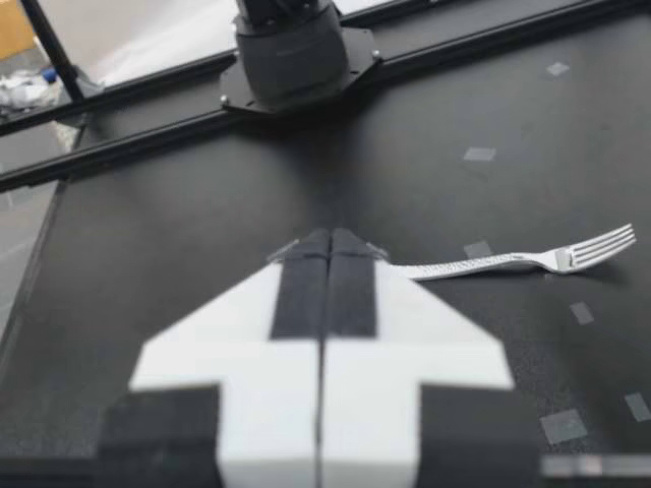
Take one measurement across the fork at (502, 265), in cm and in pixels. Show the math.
True span ~ 15.6 cm
Edge pixels: (421, 280), (634, 242)
Apparent span = sqrt((634 - 421)**2 + (280 - 242)**2) = 216 px
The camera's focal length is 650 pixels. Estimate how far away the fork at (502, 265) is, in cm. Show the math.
Depth = focal length * true span / apparent span = 650 * 15.6 / 216 = 46.9 cm
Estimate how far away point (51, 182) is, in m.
0.803
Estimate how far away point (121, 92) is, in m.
0.930
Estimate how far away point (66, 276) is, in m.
0.637
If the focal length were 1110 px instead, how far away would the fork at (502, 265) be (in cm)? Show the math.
Depth = focal length * true span / apparent span = 1110 * 15.6 / 216 = 80.2 cm
